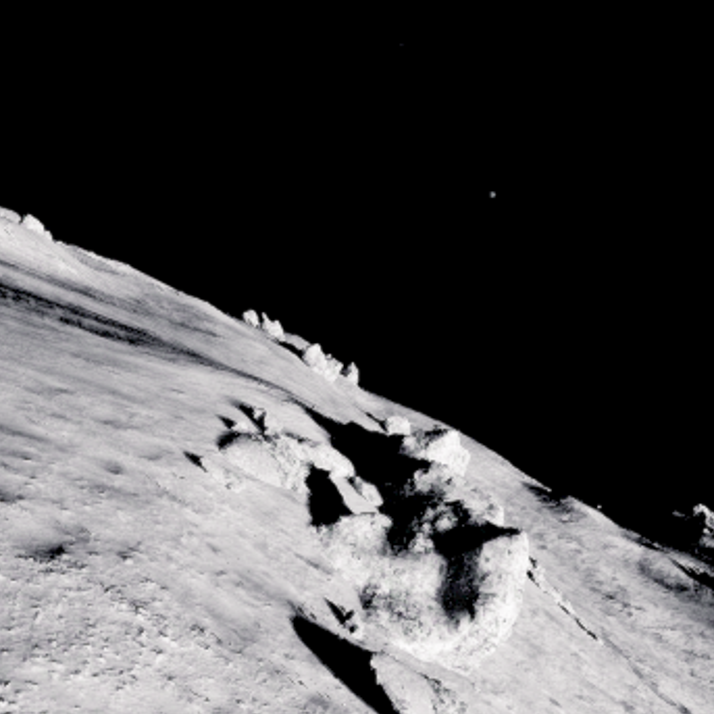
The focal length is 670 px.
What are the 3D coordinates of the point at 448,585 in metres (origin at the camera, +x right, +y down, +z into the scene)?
(1.62, 3.96, 12.07)

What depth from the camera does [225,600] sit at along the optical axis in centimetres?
793

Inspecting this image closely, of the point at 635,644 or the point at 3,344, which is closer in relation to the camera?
the point at 3,344

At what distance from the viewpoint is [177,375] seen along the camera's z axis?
17081 mm

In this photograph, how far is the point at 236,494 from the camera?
11.4m

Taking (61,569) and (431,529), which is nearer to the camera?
(61,569)

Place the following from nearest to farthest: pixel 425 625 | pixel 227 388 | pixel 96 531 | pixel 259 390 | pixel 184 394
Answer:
pixel 96 531, pixel 425 625, pixel 184 394, pixel 227 388, pixel 259 390

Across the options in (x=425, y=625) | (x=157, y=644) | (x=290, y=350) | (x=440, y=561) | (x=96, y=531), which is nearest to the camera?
(x=157, y=644)

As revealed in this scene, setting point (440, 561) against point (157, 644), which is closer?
point (157, 644)

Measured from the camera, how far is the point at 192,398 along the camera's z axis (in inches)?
613

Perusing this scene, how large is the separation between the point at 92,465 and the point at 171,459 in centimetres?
201

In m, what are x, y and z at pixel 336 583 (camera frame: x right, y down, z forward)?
(-0.32, 3.65, 11.29)

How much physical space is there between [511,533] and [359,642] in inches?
157

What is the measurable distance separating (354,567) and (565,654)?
347 inches

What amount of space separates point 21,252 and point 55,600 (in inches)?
1602

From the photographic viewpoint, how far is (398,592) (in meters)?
11.8

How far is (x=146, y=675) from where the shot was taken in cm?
578

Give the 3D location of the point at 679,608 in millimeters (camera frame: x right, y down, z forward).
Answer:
(32939, 25363, 69843)

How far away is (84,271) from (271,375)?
15845 mm

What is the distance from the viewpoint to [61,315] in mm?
19007

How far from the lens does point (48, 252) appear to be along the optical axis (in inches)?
1713

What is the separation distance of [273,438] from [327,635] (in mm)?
6143

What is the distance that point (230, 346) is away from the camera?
1978 inches
